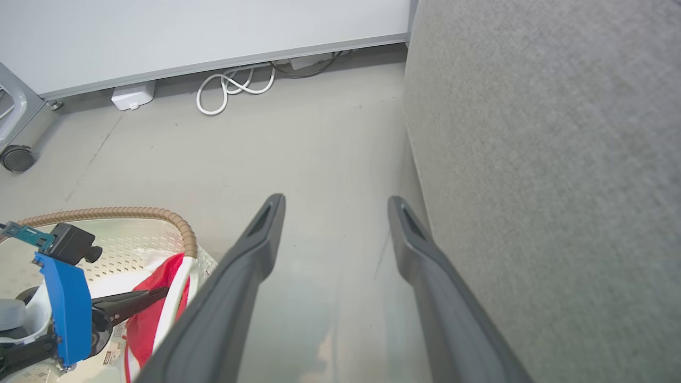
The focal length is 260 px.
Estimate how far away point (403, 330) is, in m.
0.324
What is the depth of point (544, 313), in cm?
10.6
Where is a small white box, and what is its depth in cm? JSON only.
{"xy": [132, 97], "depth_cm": 64.3}
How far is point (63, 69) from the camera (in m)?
0.565
